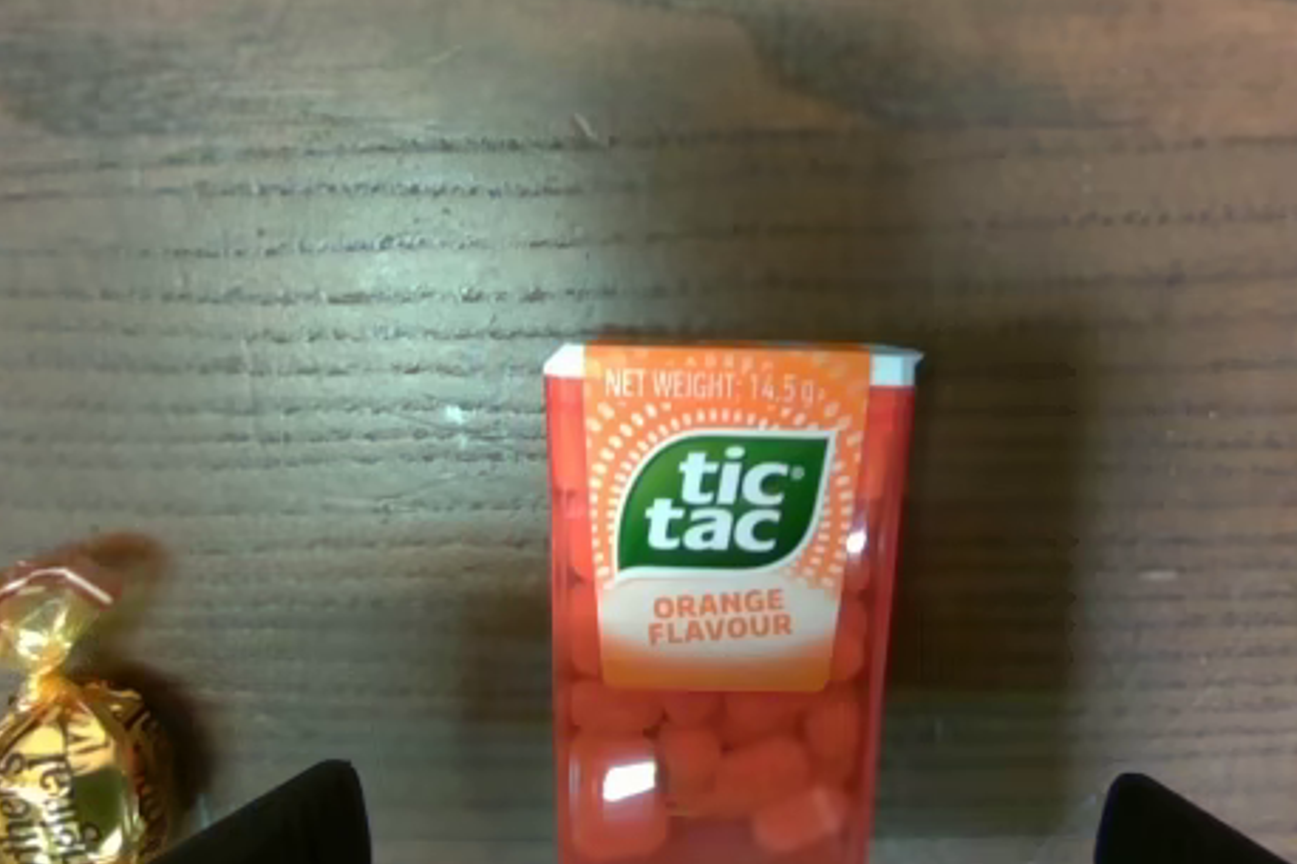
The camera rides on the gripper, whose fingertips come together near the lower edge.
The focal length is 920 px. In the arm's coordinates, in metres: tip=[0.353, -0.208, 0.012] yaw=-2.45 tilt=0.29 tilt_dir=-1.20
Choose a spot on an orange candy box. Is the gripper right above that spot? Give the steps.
Orange candy box: at (732, 658)
Going straight down, the gripper lands at: (714, 800)
Gap right in the image ≈ 0.001 m
Gap up in the image ≈ 0.017 m
Image right, in the arm's axes = (cos(yaw), sin(yaw)) = (cos(-2.45), sin(-2.45)) = (-0.770, -0.638)
Image up, in the arm's axes = (-sin(yaw), cos(yaw)) = (0.638, -0.770)
Move = gap right × image right + gap up × image up = 0.001 × (-0.770, -0.638) + 0.017 × (0.638, -0.770) = (0.010, -0.014) m
Target = tip + move = (0.353, -0.208) + (0.010, -0.014) = (0.363, -0.222) m
Length of the move = √(0.010² + (-0.014)²) = 0.017 m
Lined up (within 0.02 m)? 0.017 < 0.02, so yes
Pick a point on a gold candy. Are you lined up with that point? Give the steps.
Gold candy: at (72, 757)
Going straight down, the gripper lands at: (714, 800)
Gap right in the image ≈ -0.072 m
Gap up in the image ≈ 0.002 m
Image right, in the arm's axes = (cos(yaw), sin(yaw)) = (cos(-2.45), sin(-2.45)) = (-0.770, -0.638)
Image up, in the arm's axes = (-sin(yaw), cos(yaw)) = (0.638, -0.770)
Move = gap right × image right + gap up × image up = -0.072 × (-0.770, -0.638) + 0.002 × (0.638, -0.770) = (0.057, 0.044) m
Target = tip + move = (0.353, -0.208) + (0.057, 0.044) = (0.410, -0.164) m
Length of the move = √(0.057² + 0.044²) = 0.072 m
Lined up (within 0.02 m)? 0.072 ≥ 0.02, so no
